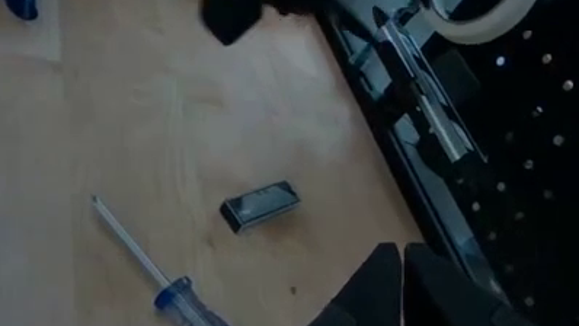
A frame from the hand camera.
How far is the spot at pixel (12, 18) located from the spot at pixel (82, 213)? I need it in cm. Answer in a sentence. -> They're about 18.3 cm apart.
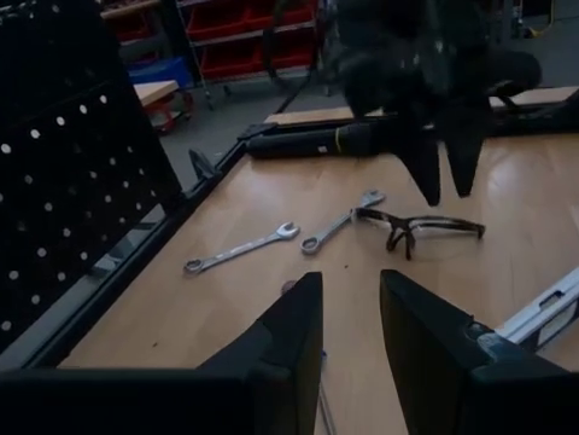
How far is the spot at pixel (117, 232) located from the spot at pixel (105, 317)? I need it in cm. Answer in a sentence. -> They're about 10.2 cm apart.
